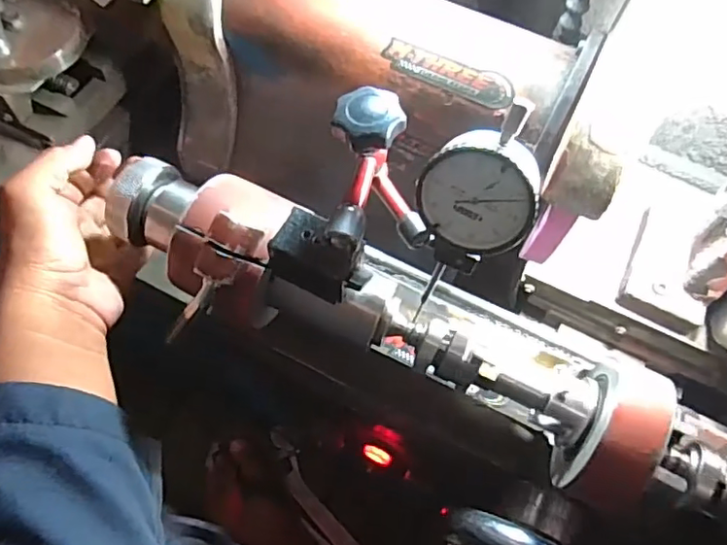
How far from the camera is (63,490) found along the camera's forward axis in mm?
283

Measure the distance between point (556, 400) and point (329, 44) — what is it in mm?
284

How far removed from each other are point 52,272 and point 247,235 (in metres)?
0.12

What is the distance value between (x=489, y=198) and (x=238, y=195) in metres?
0.16

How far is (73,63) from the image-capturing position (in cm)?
51.2

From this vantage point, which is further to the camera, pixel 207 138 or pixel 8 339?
pixel 207 138

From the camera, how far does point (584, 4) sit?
1.297 ft

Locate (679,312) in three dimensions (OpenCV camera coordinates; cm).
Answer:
(24.2, 3.0, 44.8)

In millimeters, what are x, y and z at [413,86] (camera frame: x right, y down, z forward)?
(35, -131, 405)

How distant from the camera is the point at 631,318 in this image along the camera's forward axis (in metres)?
0.47

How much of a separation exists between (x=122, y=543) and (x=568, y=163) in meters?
0.31

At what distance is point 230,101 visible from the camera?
0.51 metres

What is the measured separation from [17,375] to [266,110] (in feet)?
0.95

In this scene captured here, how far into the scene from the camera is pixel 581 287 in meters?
0.48

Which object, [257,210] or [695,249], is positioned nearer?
[257,210]

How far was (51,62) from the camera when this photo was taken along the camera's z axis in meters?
0.50

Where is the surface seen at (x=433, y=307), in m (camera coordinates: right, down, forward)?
(0.048, 0.023, 0.396)

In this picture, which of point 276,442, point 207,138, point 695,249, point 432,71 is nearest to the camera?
point 432,71

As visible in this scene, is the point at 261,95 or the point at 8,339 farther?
the point at 261,95

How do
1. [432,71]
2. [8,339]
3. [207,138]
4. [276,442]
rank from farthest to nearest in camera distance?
[276,442] → [207,138] → [432,71] → [8,339]

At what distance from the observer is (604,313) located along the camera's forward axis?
0.49m

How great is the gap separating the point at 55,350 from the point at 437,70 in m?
0.30

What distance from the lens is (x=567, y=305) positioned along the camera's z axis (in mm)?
507
